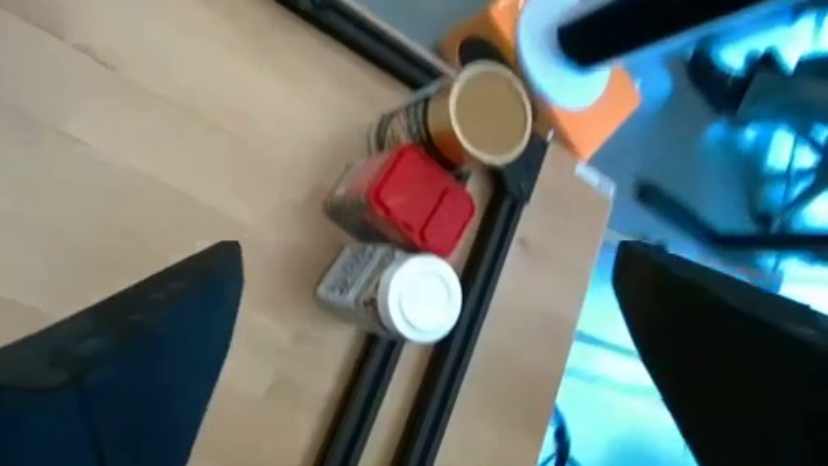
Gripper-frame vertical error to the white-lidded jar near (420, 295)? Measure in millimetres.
The gripper should go 98mm down.
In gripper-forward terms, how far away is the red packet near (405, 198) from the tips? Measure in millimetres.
About 191mm, forward only.
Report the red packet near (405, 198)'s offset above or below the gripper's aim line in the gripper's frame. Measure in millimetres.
Move 63mm down.
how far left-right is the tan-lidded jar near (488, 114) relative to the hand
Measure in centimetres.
5cm to the right or so.
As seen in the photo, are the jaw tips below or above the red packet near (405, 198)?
The jaw tips appear below the red packet near (405, 198) in the photo.
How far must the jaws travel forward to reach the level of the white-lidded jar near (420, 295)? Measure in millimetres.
About 143mm, forward only.
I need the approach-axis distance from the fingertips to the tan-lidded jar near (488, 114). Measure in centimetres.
Approximately 21cm.
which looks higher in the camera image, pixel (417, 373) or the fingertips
In the camera image, the fingertips appear higher than pixel (417, 373).
